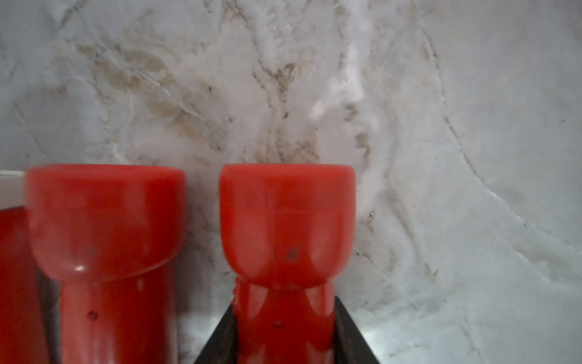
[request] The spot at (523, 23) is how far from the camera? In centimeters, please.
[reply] Approximately 9.4 cm.
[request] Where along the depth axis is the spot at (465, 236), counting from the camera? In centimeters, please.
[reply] Somewhere near 9.6 cm.
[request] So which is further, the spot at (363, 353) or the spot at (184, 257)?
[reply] Probably the spot at (184, 257).
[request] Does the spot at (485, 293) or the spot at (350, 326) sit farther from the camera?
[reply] Farther: the spot at (485, 293)
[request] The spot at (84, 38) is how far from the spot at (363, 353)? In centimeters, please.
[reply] About 16.7 cm apart.
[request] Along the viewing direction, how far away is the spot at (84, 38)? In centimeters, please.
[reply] The depth is 9.9 cm.
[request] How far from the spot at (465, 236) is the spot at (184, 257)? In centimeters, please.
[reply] ~12.9 cm
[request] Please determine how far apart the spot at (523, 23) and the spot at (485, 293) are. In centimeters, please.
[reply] About 10.8 cm, straight-line.
